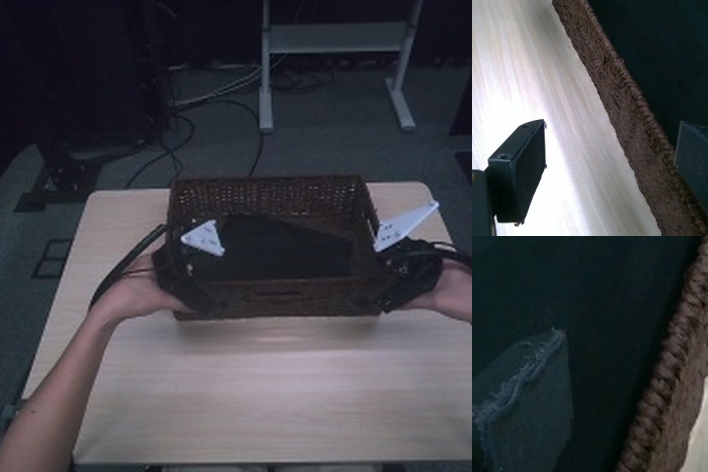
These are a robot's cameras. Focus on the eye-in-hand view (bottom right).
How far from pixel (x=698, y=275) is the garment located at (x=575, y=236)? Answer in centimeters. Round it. About 12 cm apart.
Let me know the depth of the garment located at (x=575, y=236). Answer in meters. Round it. Estimated at 0.24 m.
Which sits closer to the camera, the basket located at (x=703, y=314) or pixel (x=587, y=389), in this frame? The basket located at (x=703, y=314) is in front.
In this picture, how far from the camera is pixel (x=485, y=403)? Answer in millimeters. Pixel (x=485, y=403) sits about 72 mm away.
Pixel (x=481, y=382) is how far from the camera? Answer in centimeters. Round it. Its depth is about 8 cm.
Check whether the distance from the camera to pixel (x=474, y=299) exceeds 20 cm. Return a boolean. True
